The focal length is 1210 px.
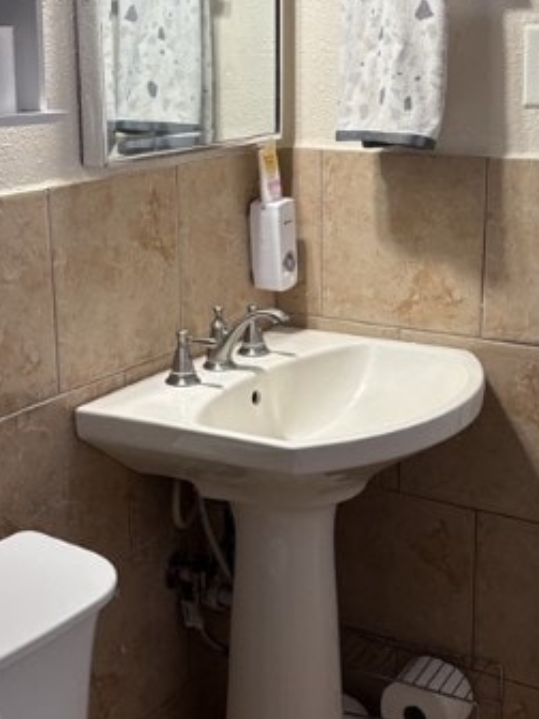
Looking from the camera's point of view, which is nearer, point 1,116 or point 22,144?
point 1,116

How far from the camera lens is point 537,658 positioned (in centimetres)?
205

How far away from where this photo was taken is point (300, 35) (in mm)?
2039

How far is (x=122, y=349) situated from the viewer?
1812mm

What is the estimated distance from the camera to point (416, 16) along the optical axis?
1817 millimetres

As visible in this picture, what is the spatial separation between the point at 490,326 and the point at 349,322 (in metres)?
0.26

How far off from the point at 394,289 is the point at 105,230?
1.78 ft

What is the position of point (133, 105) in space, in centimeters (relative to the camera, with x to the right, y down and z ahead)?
(-20, -37, 175)

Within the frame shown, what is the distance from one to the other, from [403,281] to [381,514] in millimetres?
422

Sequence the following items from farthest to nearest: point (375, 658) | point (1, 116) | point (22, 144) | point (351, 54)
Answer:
point (375, 658) > point (351, 54) > point (22, 144) > point (1, 116)

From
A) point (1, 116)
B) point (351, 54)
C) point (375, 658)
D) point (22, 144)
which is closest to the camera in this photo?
point (1, 116)

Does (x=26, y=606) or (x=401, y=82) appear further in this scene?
(x=401, y=82)

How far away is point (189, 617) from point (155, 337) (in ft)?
1.60

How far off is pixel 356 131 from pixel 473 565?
76 cm

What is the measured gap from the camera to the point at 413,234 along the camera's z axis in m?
2.00

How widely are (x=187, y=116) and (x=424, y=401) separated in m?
0.57

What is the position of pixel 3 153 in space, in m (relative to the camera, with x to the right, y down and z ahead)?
(-0.35, -0.27, 1.56)

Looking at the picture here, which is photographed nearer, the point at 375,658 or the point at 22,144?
the point at 22,144

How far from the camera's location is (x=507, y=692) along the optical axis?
2.09 m

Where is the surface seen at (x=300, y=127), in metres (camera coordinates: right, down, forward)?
(0.05, -0.40, 2.08)

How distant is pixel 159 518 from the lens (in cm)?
195

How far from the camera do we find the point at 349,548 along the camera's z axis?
2.21 metres

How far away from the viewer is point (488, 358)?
1.98m
